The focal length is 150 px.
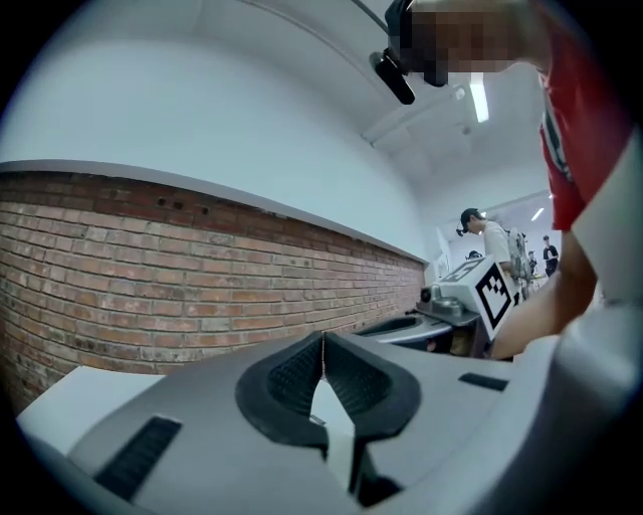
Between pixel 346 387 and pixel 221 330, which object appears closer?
pixel 346 387

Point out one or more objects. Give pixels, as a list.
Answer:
- brick wall (152, 292)

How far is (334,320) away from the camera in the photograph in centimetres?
91.3

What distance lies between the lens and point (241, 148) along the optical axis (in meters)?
0.572

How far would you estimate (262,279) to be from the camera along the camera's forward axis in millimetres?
684

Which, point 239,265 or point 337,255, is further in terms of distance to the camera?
point 337,255

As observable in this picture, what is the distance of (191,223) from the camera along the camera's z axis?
517 millimetres

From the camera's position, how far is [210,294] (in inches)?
20.61

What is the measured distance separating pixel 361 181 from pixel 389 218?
49.3 cm

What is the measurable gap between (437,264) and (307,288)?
9.336 ft

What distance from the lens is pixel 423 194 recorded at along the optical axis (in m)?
2.735

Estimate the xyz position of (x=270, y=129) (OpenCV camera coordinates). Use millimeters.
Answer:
(-296, -742, 702)

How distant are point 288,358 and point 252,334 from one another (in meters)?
0.661

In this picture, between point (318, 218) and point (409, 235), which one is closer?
point (318, 218)

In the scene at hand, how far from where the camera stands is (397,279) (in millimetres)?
1637

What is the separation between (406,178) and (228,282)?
3314 millimetres

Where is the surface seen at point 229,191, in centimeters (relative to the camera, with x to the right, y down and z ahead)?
(-38.4, -27.4, 54.7)

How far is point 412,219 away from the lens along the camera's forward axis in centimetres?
212.6
